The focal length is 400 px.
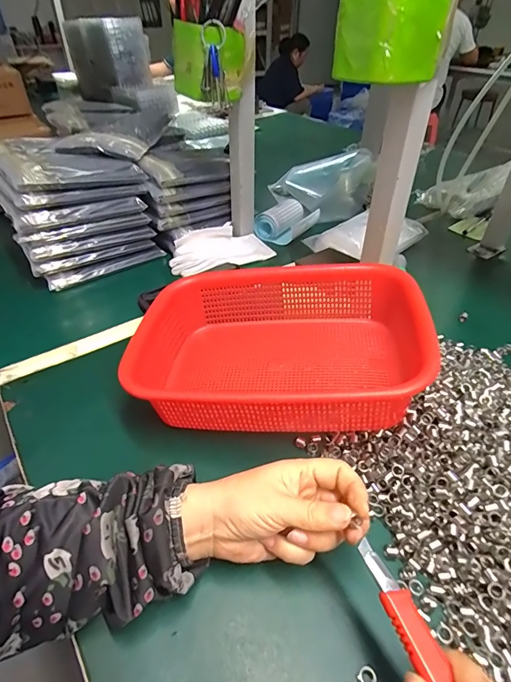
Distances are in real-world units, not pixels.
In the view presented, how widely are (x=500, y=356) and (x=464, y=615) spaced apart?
1.016ft

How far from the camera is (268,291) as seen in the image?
0.494 metres

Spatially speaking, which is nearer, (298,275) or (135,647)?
(135,647)

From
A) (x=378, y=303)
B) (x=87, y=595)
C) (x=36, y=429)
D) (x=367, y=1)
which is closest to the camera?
(x=87, y=595)

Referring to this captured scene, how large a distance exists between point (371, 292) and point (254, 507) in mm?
298

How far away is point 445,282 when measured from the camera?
708 millimetres

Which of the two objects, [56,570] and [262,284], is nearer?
[56,570]

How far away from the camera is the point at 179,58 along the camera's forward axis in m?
0.528

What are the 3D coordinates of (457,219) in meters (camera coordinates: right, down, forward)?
(0.414, -0.250, 0.819)

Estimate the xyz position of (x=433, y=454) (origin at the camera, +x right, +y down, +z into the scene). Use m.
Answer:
(0.154, 0.098, 0.346)

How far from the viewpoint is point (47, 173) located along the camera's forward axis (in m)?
0.554

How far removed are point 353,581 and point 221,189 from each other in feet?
2.002

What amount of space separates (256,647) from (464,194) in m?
0.867

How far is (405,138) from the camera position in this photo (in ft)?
1.315

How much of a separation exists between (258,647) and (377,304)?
351mm

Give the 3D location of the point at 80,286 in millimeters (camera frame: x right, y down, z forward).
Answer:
(-280, -87, 639)

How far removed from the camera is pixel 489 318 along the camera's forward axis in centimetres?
67.0

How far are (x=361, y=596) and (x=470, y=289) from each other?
1.885 ft

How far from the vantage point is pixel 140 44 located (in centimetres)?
182.8

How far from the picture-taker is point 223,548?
277 mm

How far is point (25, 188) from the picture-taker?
1.784ft

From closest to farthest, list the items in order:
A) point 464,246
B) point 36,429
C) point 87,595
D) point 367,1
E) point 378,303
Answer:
point 87,595
point 367,1
point 36,429
point 378,303
point 464,246

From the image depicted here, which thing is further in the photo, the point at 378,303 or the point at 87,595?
the point at 378,303
